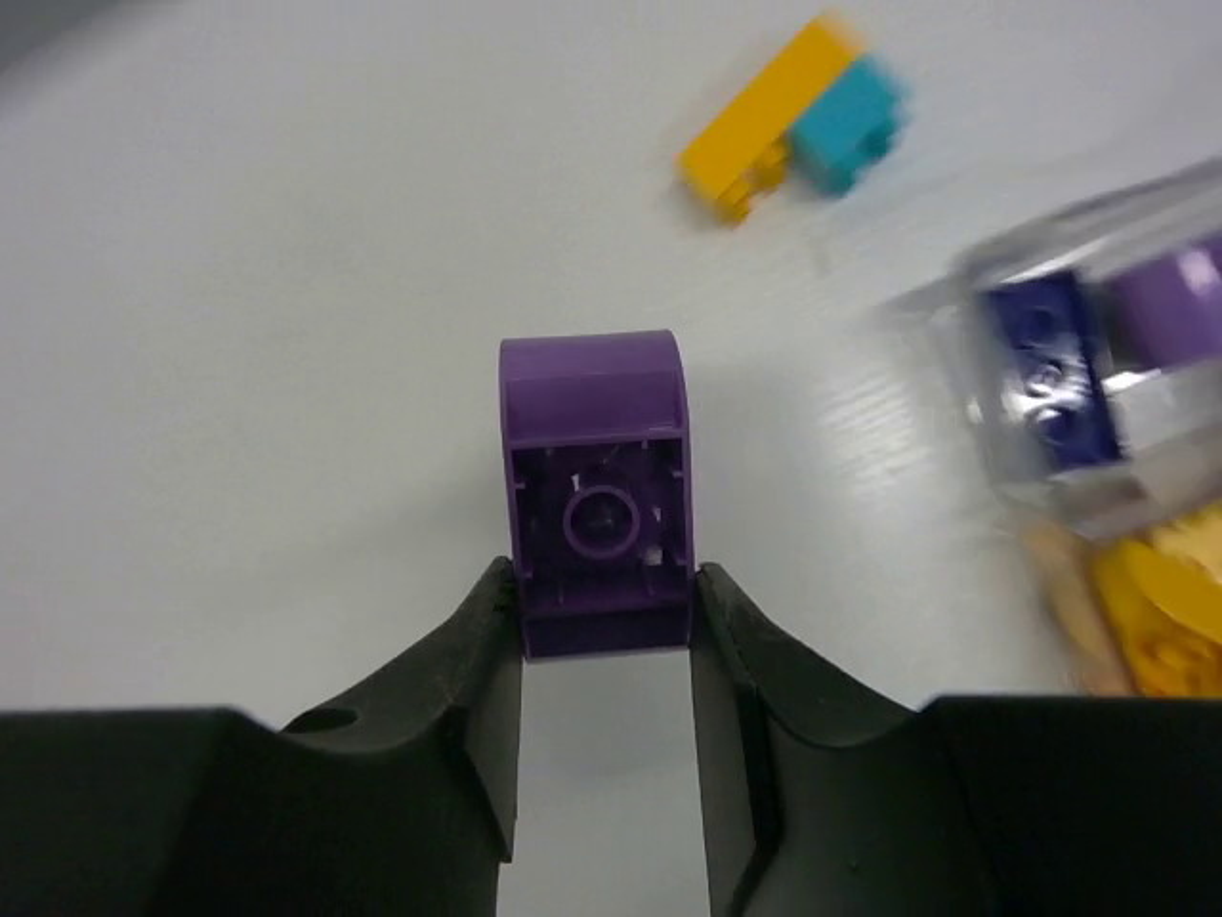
For the yellow lego at (736, 161) and the purple lego at (592, 405) to be equally far from the camera by moving only the yellow lego at (736, 161), should the yellow lego at (736, 161) go toward the camera or away from the camera?
Answer:
toward the camera
Suppose both were swapped for identical balls at the same spots. Which ball would appear tinier, the yellow lego at (736, 161) or the purple lego at (592, 405)?
Answer:
the yellow lego
